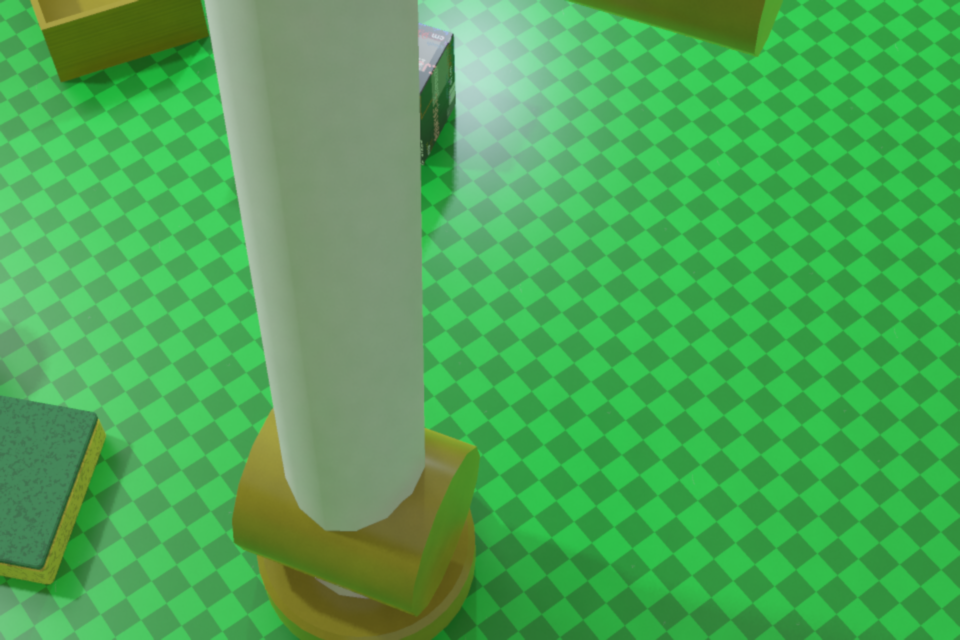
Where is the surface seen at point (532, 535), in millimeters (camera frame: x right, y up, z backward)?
(33, -137, -971)

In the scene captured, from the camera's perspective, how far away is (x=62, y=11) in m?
1.198

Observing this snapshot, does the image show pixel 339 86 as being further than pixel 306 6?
Yes

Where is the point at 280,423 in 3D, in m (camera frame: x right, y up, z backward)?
(-0.102, -0.053, -0.781)

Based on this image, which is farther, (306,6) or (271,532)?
(271,532)

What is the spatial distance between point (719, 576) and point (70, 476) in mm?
413

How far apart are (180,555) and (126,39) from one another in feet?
1.369

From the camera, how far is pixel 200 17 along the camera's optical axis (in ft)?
3.833

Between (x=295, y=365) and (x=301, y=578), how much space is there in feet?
0.829

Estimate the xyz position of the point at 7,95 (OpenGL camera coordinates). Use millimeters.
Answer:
(-360, 171, -1158)

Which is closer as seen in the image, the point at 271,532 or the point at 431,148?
the point at 271,532

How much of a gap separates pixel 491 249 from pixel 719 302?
0.541 feet

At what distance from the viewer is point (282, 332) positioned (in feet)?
2.263

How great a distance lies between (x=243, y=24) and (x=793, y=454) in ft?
1.912

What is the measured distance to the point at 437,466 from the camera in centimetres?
84.1

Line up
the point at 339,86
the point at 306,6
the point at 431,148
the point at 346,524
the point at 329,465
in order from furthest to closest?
1. the point at 431,148
2. the point at 346,524
3. the point at 329,465
4. the point at 339,86
5. the point at 306,6

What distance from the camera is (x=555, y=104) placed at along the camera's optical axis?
1152mm

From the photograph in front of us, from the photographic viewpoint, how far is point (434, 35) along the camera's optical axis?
1082 mm

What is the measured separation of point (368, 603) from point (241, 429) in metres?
0.167

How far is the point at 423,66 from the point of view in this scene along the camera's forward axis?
1.068 meters

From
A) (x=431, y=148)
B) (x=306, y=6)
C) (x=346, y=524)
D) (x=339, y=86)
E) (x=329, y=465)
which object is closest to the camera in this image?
(x=306, y=6)

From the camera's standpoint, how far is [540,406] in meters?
1.019

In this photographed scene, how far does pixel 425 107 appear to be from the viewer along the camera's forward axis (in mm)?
1077
